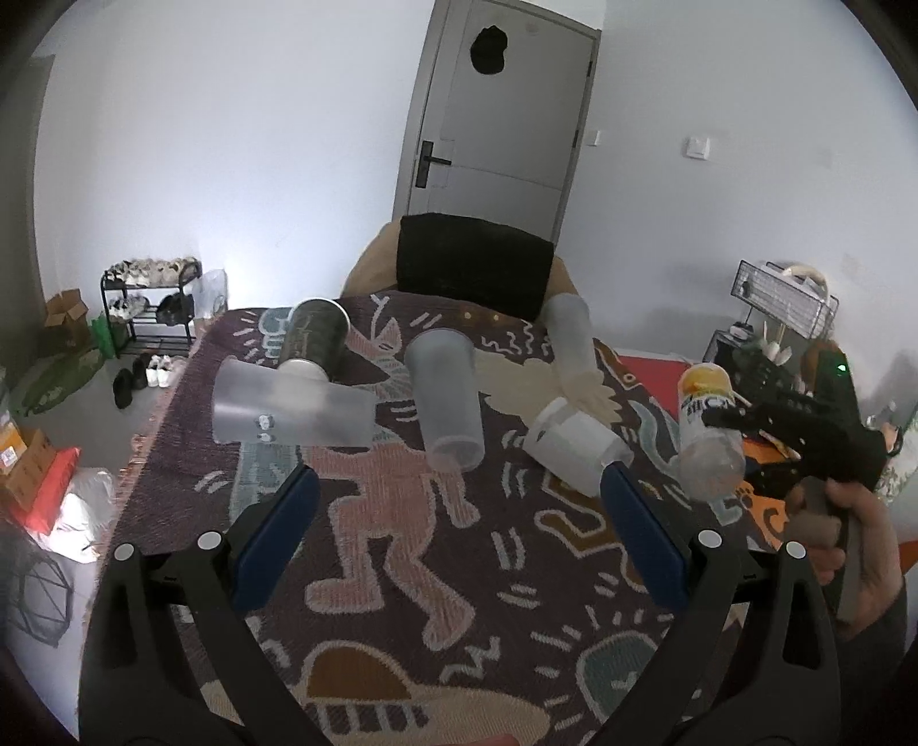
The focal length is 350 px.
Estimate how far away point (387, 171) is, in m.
1.47
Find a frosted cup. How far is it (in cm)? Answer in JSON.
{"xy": [438, 356], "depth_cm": 38.3}
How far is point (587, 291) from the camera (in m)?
1.55
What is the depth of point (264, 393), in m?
0.28
